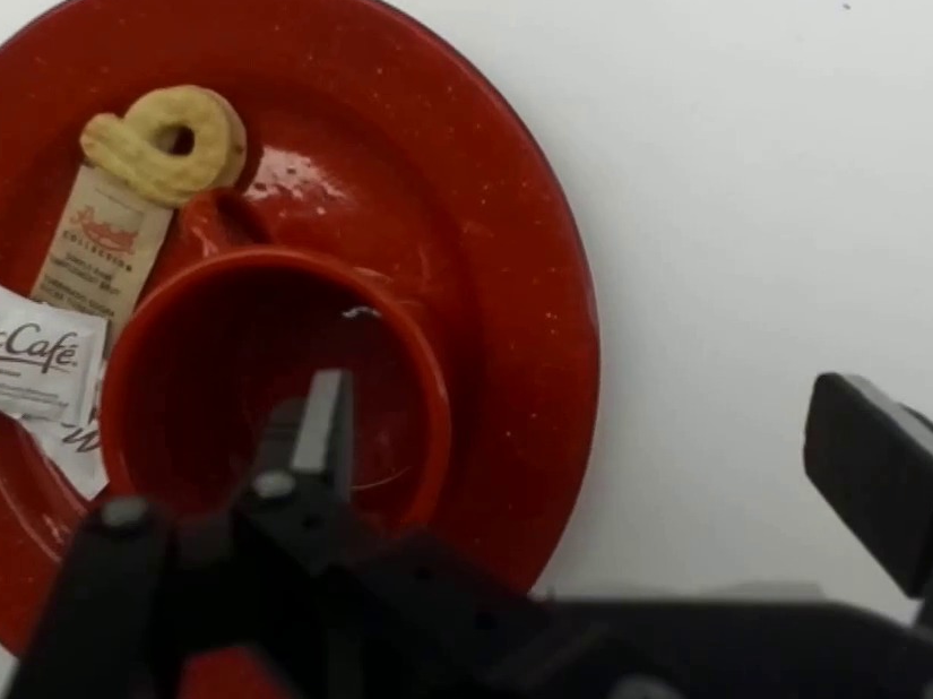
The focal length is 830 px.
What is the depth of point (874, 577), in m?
0.25
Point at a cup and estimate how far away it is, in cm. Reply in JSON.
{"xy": [269, 313], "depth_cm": 28.8}
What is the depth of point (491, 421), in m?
0.26
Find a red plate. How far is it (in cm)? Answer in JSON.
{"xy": [400, 178], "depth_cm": 27.4}
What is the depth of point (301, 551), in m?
0.10
